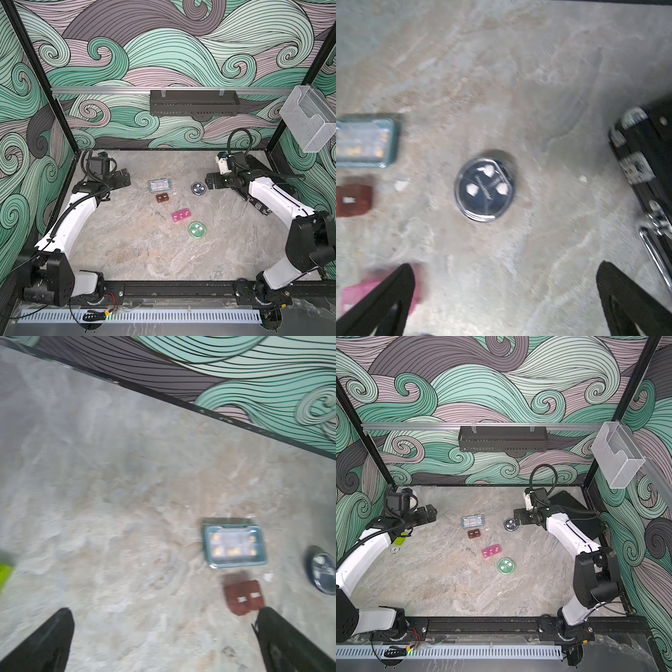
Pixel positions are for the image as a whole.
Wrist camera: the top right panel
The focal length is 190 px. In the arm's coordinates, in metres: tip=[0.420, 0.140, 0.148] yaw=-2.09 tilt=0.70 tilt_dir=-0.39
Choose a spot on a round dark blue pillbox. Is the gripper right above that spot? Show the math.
Round dark blue pillbox: at (485, 189)
Where the gripper would land: (513, 239)
Offset right in the picture ≈ -0.035 m
Offset up in the picture ≈ 0.057 m
Picture right, in the arm's axes = (cos(yaw), sin(yaw)) = (cos(-2.09), sin(-2.09)) = (-0.496, -0.868)
Picture up, in the arm's axes = (-sin(yaw), cos(yaw)) = (0.868, -0.496)
Move = offset right × picture right + offset up × picture up = -0.035 × (-0.496, -0.868) + 0.057 × (0.868, -0.496) = (0.067, 0.002) m
Target = tip + move = (0.420, 0.140) + (0.067, 0.002) = (0.487, 0.142) m
Length of the move = √(0.067² + 0.002²) = 0.067 m
Lined up (within 0.02 m)? 0.067 ≥ 0.02, so no
